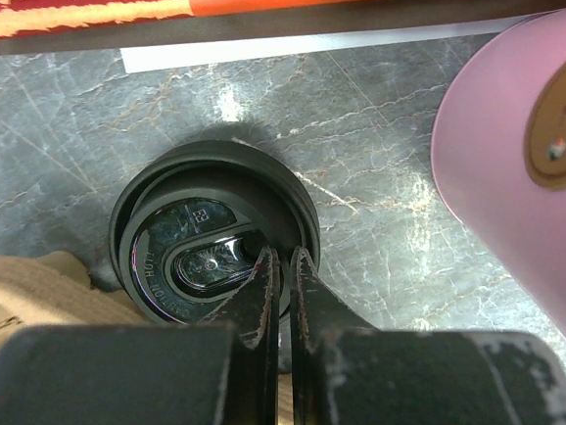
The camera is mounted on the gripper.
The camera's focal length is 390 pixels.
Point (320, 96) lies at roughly 17 centimetres from the camera.
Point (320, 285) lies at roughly 11 centimetres from the camera.
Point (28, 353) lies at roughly 3 centimetres from the camera.
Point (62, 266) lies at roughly 19 centimetres from the camera.
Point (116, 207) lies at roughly 15 centimetres from the camera.
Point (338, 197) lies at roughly 18 centimetres from the camera.
